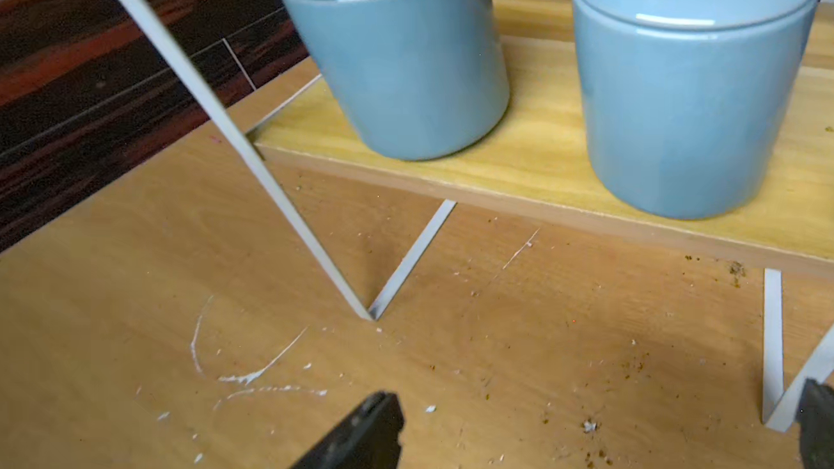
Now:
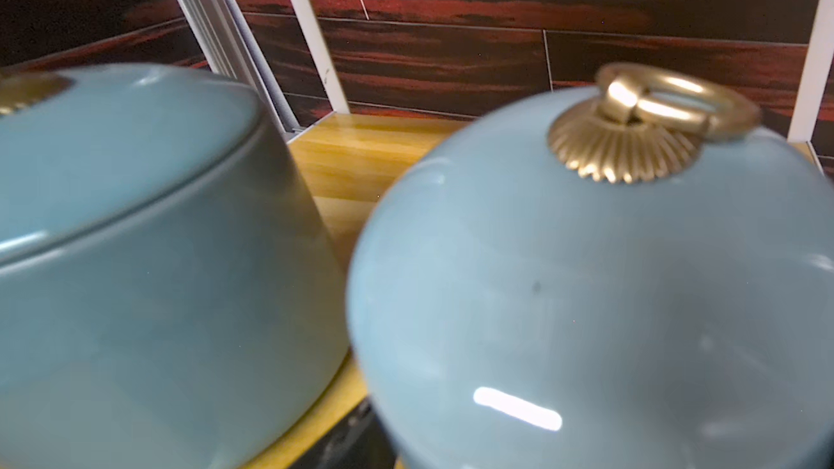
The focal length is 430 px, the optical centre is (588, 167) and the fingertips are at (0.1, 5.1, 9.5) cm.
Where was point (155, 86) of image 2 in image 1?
out of view
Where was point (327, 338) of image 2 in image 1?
[495, 95]
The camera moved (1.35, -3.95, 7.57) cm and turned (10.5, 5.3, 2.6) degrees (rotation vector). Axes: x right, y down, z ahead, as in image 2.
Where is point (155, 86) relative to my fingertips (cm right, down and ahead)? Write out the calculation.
In image 1: out of view, so can't triangulate
Estimated depth ≈ 9.1 cm
Right of the camera = (x − centre x) × depth ÷ focal length = (155 − 588) × 9.1 ÷ 430 = -9.2 cm
Down from the camera = (y − centre y) × depth ÷ focal length = (86 − 167) × 9.1 ÷ 430 = -1.7 cm
From the fingertips = (right, down, depth) − fingertips = (-9.2, -1.7, 9.1) − (0.1, 5.1, 9.5) = (-9.3, -6.8, -0.4) cm
Would closing now pinch that exact spot? no
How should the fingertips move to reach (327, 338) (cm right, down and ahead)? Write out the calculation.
In image 1: (495, 95)
Lens distortion: small, but non-square pixels can throw off triangulation
Estimated depth ≈ 12.2 cm
Right of the camera ≈ -7.5 cm
Down from the camera ≈ 4.6 cm
From the fingertips = (right, down, depth) − fingertips = (-7.5, 4.6, 12.2) − (0.1, 5.1, 9.5) = (-7.6, -0.5, 2.7) cm
Would closing now pinch that exact spot? no
